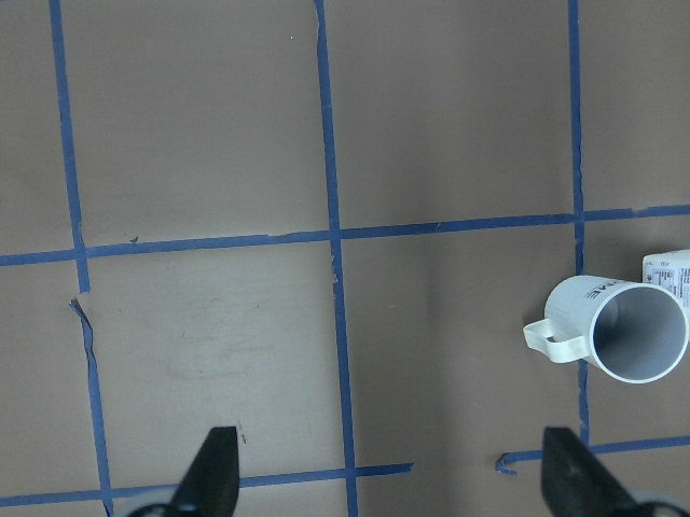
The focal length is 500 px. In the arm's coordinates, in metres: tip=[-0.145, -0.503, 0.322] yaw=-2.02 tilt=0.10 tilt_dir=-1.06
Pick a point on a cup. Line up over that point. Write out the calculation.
Cup: at (621, 325)
Where the gripper would land: (345, 310)
Offset right in the image ≈ 0.262 m
Offset up in the image ≈ -0.021 m
Image right, in the arm's axes = (cos(yaw), sin(yaw)) = (cos(-2.02), sin(-2.02)) = (-0.434, -0.901)
Image up, in the arm's axes = (-sin(yaw), cos(yaw)) = (0.901, -0.434)
Move = offset right · image right + offset up · image up = 0.262 · (-0.434, -0.901) + (-0.021) · (0.901, -0.434) = (-0.133, -0.227) m
New position = tip + move = (-0.145, -0.503) + (-0.133, -0.227) = (-0.278, -0.730) m
Distance to move = √((-0.133)² + (-0.227)²) = 0.263 m
Lined up to begin with (within 0.02 m)? 0.263 ≥ 0.02, so no
